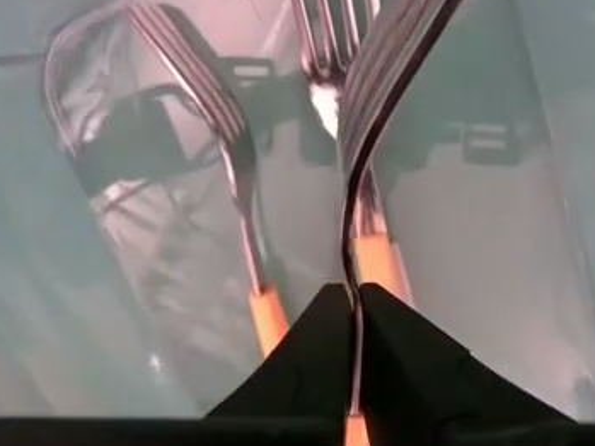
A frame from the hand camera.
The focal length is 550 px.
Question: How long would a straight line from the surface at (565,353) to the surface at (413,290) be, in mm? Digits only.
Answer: 59

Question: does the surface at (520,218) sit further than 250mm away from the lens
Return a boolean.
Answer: false

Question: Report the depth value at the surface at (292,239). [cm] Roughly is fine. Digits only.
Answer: 18

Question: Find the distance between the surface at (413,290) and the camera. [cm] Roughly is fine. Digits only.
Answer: 19

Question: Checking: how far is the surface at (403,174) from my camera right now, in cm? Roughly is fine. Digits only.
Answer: 17

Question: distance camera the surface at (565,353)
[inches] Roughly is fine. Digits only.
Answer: 8

